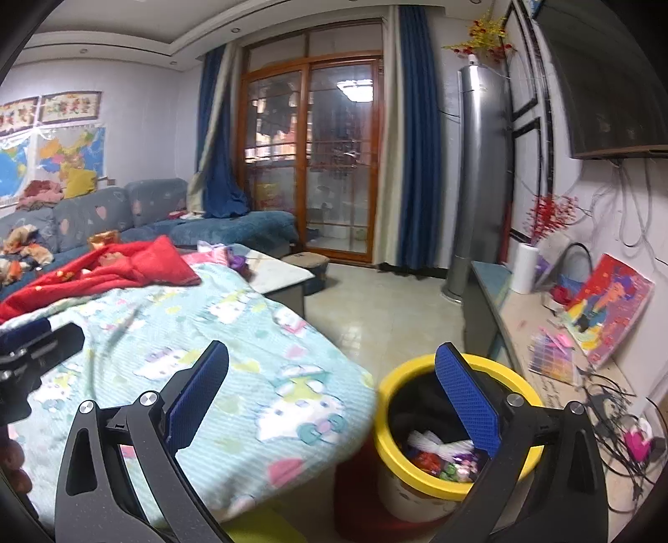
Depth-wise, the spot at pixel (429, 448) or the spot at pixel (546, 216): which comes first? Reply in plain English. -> The spot at pixel (429, 448) is closer.
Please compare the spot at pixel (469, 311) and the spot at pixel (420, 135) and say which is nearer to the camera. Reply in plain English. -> The spot at pixel (469, 311) sits closer.
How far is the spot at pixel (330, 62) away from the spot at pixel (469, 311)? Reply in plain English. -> About 264.9 cm apart.
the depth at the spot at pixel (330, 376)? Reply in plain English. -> It's roughly 28.7 cm from the lens.
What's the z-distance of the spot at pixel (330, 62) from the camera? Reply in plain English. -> Estimated at 200.5 cm.
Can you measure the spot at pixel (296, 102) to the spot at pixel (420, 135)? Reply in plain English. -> Looks like 146.8 cm.
